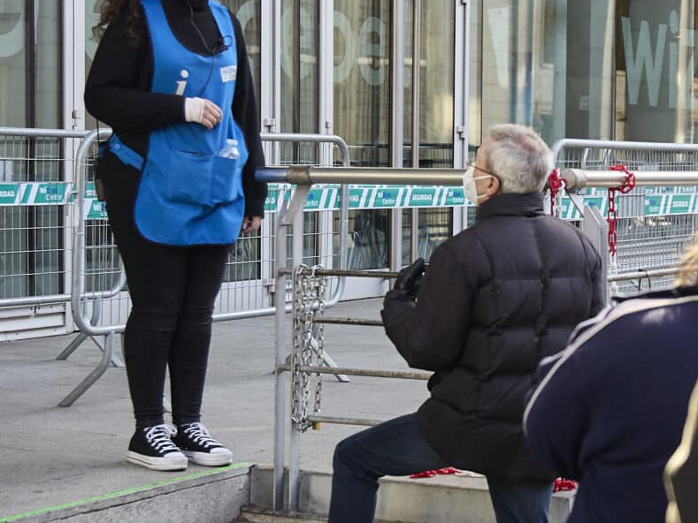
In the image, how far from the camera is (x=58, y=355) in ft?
30.4

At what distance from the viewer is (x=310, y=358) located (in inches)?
243

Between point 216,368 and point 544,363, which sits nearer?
point 544,363

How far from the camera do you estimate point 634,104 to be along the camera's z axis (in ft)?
56.4

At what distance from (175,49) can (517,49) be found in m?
9.68

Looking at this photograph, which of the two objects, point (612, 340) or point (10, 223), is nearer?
point (612, 340)

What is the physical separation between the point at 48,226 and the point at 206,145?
2.82 meters

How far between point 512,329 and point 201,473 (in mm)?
1792

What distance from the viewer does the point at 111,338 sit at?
803 centimetres

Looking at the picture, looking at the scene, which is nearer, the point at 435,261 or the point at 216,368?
the point at 435,261

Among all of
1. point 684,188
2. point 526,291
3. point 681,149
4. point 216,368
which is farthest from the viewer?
point 681,149

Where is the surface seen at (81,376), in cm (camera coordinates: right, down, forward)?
(-131, 57, 855)

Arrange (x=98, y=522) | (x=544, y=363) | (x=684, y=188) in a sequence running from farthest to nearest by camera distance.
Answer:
(x=684, y=188) → (x=98, y=522) → (x=544, y=363)

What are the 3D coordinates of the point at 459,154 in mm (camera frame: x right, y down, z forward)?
(929, -904, 14216)

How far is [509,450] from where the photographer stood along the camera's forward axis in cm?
463

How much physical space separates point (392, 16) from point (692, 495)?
11.7m

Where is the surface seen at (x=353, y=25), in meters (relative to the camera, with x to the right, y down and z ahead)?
(0.04, -1.81, 13.09)

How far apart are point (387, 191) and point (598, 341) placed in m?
5.58

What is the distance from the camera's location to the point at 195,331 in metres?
6.01

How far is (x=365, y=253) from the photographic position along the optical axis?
1329cm

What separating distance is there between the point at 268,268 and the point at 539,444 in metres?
8.82

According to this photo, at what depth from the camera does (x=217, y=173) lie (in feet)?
19.1

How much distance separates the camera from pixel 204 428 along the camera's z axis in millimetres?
6635
